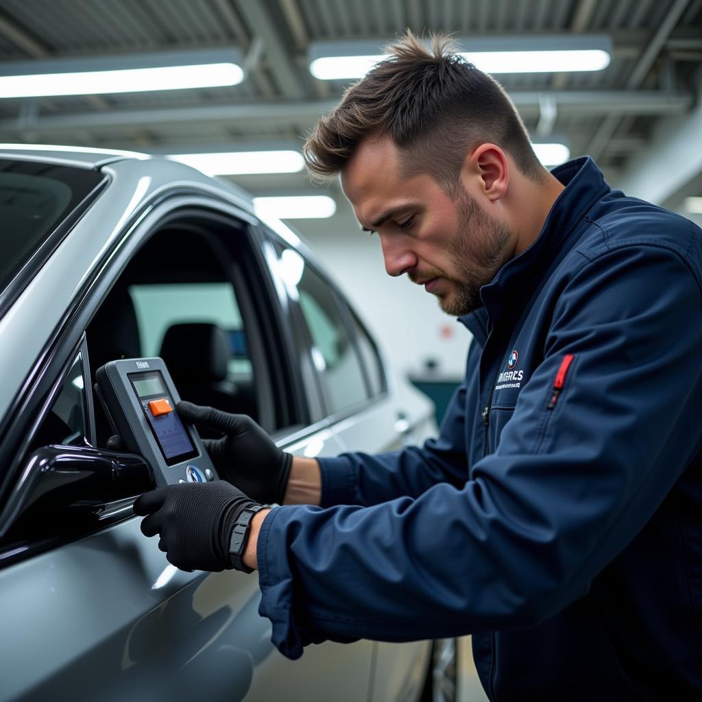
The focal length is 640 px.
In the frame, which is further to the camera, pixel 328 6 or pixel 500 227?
pixel 328 6

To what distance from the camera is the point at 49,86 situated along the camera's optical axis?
4.58m

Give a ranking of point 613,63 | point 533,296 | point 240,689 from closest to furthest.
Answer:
point 240,689, point 533,296, point 613,63

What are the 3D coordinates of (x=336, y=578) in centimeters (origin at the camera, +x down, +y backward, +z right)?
(28, -79, -2)

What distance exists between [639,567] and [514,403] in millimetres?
305

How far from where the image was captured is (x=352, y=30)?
4746 mm

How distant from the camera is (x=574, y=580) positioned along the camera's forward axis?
763 mm

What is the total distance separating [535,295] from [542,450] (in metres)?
0.41

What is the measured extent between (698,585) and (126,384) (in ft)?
2.90

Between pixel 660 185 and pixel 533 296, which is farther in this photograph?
pixel 660 185

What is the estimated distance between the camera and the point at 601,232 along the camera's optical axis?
96 centimetres

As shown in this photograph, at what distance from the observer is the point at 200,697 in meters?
0.80

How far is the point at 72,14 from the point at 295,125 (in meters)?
2.68

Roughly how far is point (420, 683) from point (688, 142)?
5379mm

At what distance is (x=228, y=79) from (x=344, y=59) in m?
0.80

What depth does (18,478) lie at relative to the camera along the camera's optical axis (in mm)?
674

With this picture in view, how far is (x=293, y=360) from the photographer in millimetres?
1731

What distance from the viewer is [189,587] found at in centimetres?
86

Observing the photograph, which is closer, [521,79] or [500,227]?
[500,227]

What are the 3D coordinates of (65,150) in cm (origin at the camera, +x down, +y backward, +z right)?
(-37, -119, -53)

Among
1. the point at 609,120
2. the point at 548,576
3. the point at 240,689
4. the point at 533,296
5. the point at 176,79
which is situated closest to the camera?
the point at 548,576

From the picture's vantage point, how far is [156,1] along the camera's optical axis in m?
4.43

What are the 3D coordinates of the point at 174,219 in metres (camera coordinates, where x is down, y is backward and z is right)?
(-0.26, -1.25, -0.34)
